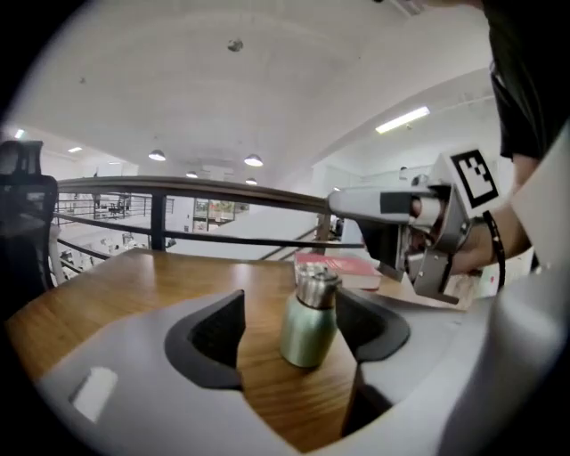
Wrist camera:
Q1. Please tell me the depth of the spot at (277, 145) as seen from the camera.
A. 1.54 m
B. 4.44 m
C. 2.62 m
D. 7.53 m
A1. B

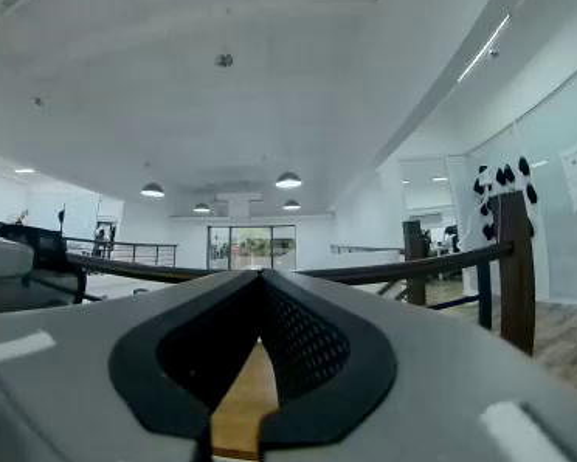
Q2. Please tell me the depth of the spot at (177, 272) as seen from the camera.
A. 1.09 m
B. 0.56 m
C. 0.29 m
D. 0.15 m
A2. A

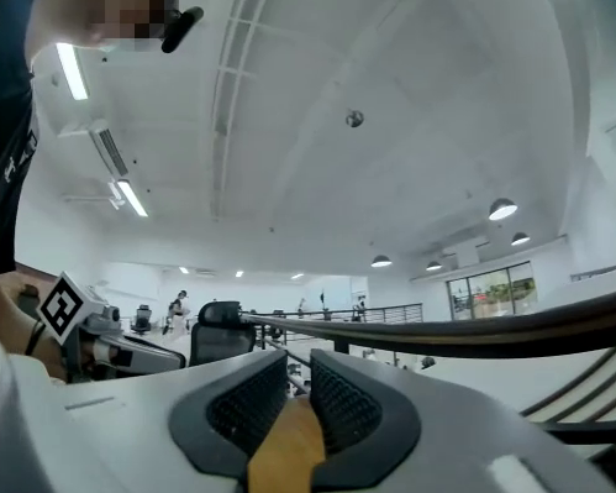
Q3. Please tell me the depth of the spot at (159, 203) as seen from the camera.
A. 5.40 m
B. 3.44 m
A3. B

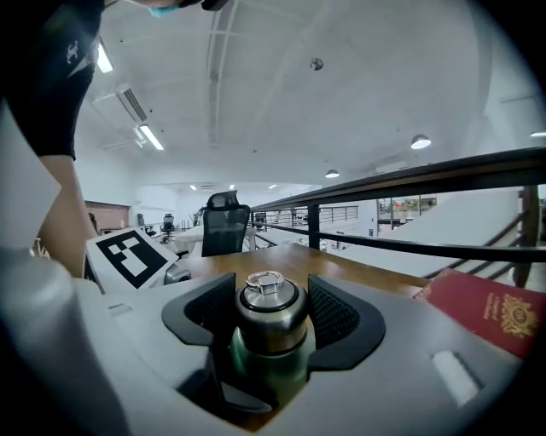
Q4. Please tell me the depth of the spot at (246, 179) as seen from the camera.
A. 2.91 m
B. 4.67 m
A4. B

